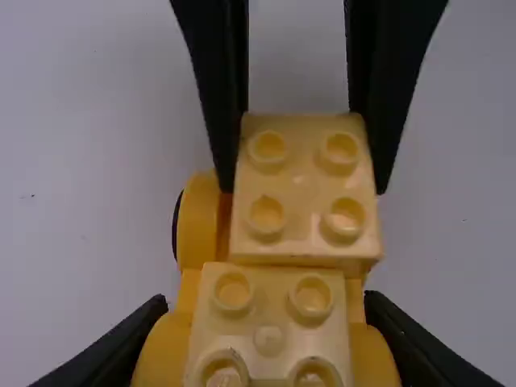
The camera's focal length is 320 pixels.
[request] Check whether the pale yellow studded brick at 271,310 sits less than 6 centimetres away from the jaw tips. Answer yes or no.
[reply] Yes.
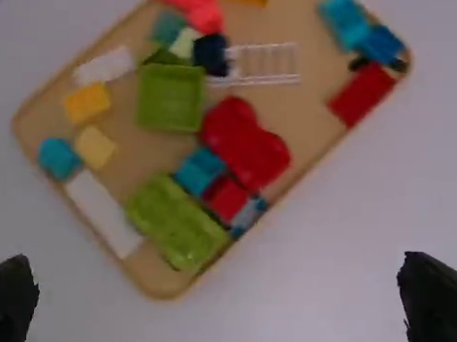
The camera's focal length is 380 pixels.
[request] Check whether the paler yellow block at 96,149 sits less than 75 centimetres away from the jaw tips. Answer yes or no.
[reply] Yes.
